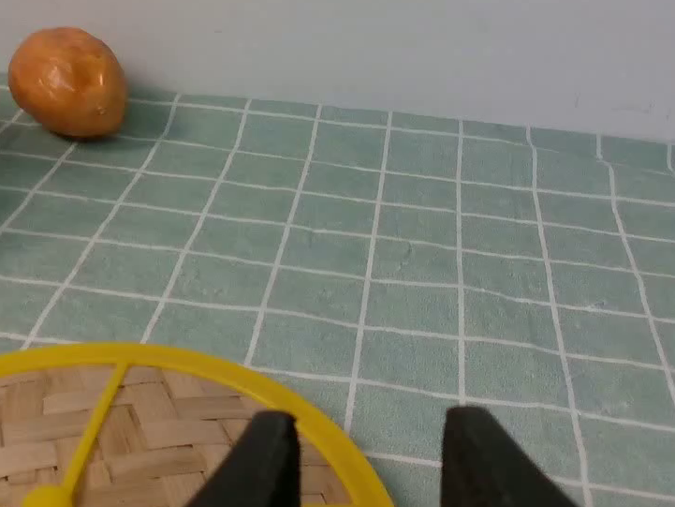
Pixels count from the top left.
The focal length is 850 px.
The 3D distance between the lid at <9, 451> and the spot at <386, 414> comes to fourteen centimetres.
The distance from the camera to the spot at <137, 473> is twenty-nine centimetres.
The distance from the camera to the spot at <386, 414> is thirty-four centimetres.
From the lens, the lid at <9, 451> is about twenty-nine centimetres away.
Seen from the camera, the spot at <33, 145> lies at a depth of fifty centimetres.
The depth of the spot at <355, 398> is thirty-four centimetres.
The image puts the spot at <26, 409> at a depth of thirty-one centimetres.
